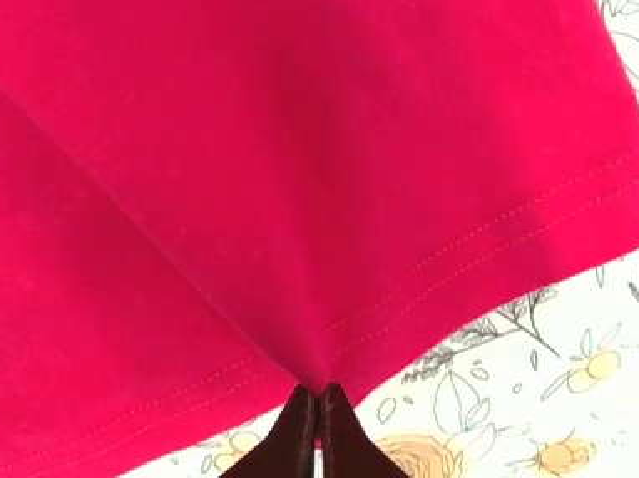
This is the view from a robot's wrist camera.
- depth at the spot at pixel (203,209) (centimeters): 14
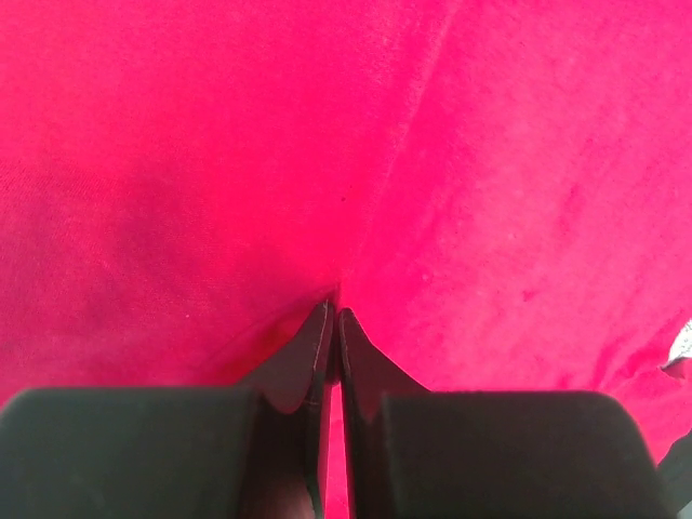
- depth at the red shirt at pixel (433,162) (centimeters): 15
